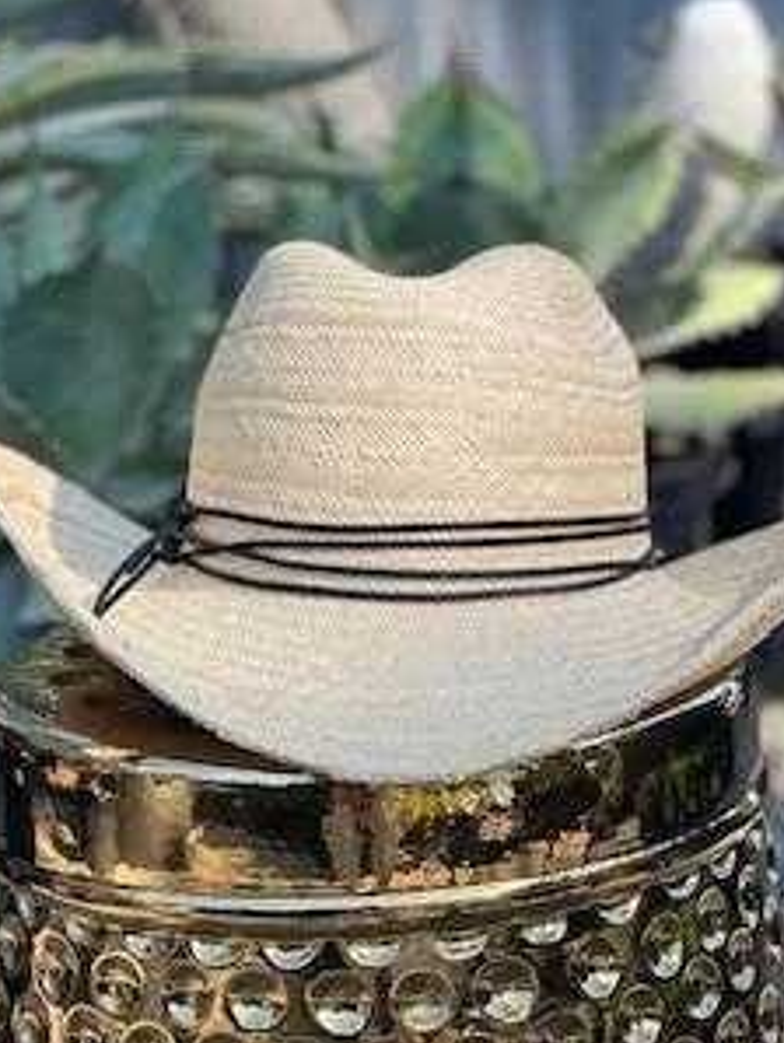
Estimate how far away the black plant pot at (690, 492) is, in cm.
357.7
